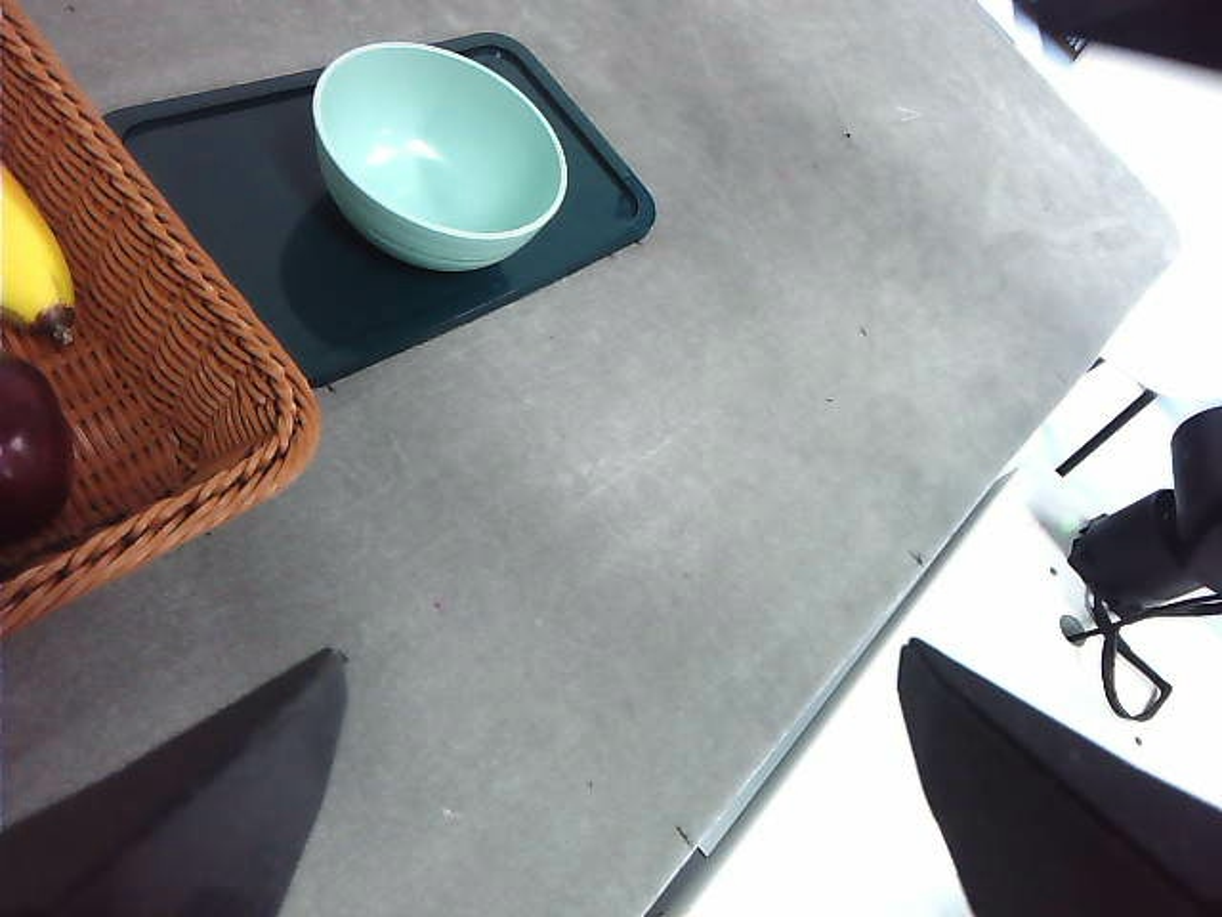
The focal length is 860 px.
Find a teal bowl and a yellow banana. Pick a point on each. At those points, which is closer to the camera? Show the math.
Teal bowl: at (443, 163), depth: about 47.6 cm
Yellow banana: at (35, 281), depth: about 30.8 cm
Depths: 30.8 < 47.6
Closer to the camera: yellow banana
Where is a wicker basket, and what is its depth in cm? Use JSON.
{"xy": [193, 415], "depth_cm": 33.7}
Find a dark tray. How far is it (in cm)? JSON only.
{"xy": [226, 153], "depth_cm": 42.6}
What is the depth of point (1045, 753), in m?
0.089
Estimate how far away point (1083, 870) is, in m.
0.080
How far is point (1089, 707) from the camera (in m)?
0.500
